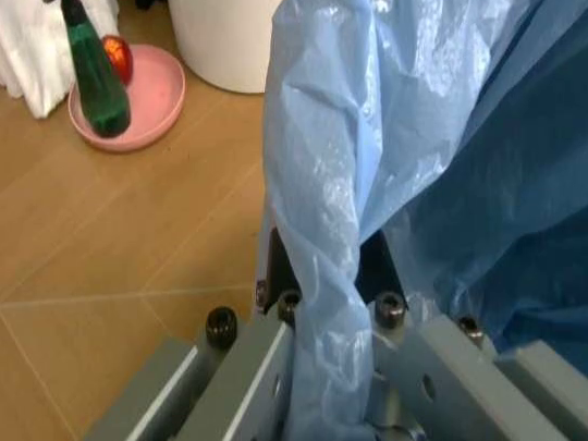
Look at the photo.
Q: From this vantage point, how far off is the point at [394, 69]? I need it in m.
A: 0.11m
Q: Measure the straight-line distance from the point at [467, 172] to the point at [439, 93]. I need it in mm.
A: 123mm
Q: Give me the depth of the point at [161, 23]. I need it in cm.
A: 80cm
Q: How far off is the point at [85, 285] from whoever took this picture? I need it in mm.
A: 524mm
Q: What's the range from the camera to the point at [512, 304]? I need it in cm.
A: 23cm
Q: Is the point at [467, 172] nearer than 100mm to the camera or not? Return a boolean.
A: False
